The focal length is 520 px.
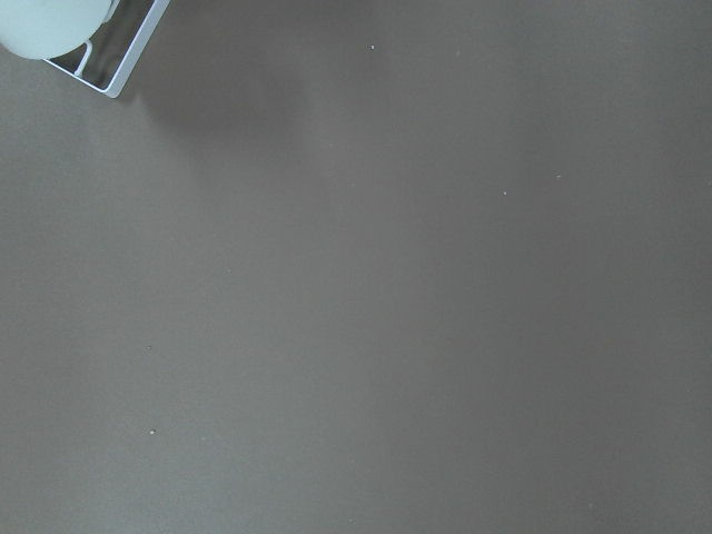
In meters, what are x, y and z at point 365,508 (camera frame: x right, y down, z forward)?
(0.006, 0.174, 0.377)

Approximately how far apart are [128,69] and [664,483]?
0.482 m

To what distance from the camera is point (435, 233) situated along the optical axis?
36.6 cm

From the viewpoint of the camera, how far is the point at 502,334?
368 mm

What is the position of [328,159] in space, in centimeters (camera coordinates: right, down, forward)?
(-2.0, -7.8, 36.6)

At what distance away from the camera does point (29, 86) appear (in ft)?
1.211

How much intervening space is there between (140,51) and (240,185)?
0.117 metres

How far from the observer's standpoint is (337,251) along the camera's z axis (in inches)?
14.51

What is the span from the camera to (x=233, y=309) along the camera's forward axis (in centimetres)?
37.2

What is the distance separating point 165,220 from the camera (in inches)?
14.60

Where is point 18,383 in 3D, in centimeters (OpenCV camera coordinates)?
(-24.9, 8.3, 38.0)

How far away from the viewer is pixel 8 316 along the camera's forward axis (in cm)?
37.8

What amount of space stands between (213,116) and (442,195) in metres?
0.171

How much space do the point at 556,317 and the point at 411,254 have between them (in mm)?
112

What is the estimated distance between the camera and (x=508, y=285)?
0.366 metres

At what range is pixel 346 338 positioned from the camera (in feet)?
1.218

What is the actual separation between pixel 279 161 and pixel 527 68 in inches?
7.27

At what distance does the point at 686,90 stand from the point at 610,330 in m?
0.175
